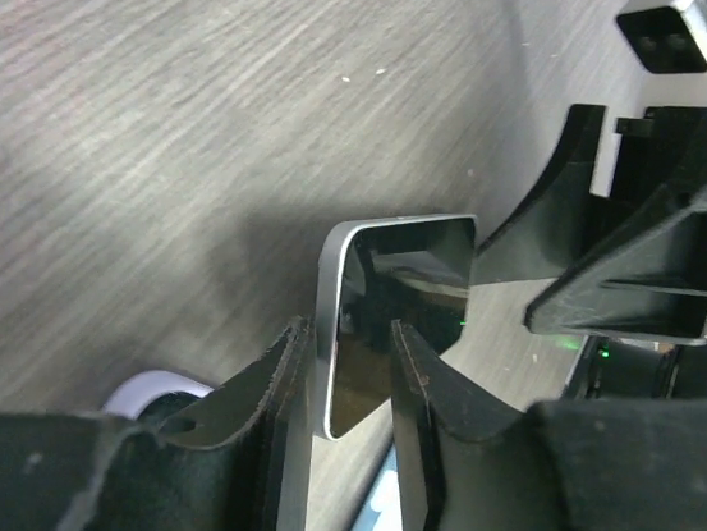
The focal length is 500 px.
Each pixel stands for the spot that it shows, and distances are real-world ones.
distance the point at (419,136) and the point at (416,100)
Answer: 16mm.
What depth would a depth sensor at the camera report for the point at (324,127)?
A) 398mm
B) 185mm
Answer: B
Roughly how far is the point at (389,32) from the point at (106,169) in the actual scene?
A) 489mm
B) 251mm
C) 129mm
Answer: C
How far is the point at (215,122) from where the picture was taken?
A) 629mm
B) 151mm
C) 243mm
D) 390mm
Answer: B
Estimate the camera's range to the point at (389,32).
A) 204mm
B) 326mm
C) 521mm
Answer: A
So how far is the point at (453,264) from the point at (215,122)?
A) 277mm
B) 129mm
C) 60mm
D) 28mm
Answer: B
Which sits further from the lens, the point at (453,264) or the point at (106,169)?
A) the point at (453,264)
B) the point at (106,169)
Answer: A
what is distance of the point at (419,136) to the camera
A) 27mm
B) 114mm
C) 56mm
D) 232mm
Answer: D
